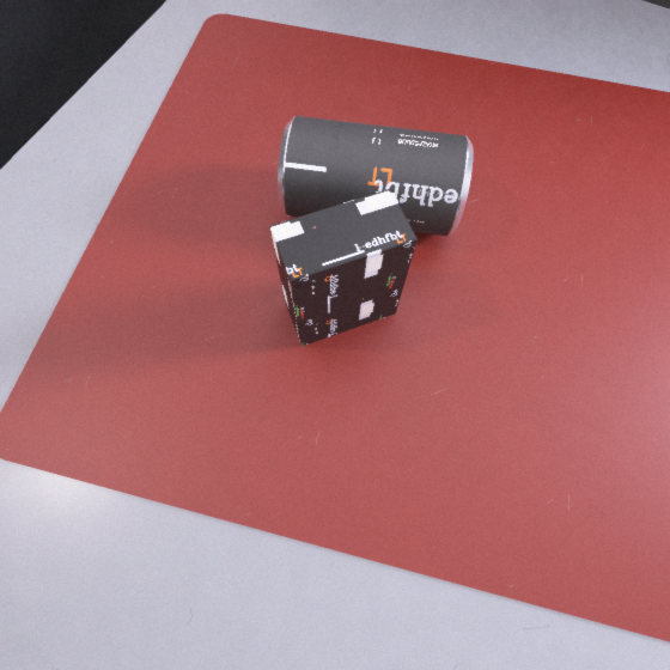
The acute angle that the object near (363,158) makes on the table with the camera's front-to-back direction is 82°.
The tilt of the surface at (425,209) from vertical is 20°.
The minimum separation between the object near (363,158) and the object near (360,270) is 23 millimeters.
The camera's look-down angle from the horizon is 68°.
